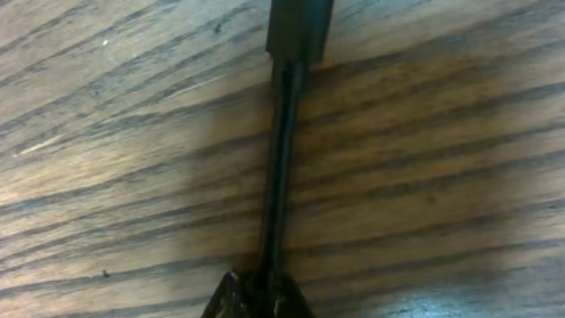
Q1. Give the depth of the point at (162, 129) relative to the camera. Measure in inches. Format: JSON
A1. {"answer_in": 3.7}

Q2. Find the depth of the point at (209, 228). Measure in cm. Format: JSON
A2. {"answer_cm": 9.9}

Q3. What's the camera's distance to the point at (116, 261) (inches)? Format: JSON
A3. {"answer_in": 4.1}

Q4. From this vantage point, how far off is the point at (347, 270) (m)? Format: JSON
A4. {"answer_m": 0.095}

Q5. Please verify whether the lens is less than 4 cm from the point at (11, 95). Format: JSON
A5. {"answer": false}

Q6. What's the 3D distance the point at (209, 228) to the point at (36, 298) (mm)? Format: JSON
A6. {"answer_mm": 54}

